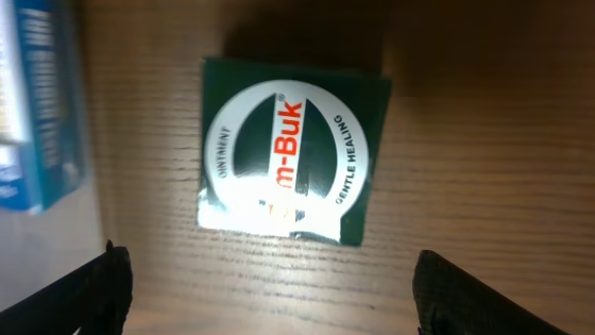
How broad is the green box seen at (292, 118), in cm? My estimate is 5.9 cm.
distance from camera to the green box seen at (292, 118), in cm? About 11.4 cm.
